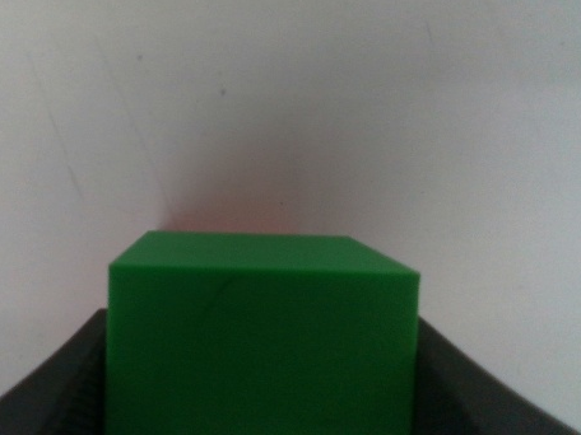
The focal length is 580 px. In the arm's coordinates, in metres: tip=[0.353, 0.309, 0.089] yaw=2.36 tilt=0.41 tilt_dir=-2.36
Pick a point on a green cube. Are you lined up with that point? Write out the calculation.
Green cube: pixel (260, 327)
Where the gripper would land: (249, 358)
Offset right in the image ≈ 0.001 m
Offset up in the image ≈ 0.009 m
Image right, in the arm's axes = (cos(yaw), sin(yaw)) = (cos(2.36), sin(2.36)) = (-0.710, 0.704)
Image up, in the arm's axes = (-sin(yaw), cos(yaw)) = (-0.704, -0.710)
Move = offset right * image right + offset up * image up = 0.001 * (-0.710, 0.704) + 0.009 * (-0.704, -0.710) = (-0.007, -0.006) m
Target = tip + move = (0.353, 0.309) + (-0.007, -0.006) = (0.346, 0.303) m
Distance to move = sqrt((-0.007)^2 + (-0.006)^2) = 0.009 m
Lined up (within 0.02 m)? 0.009 < 0.02, so yes
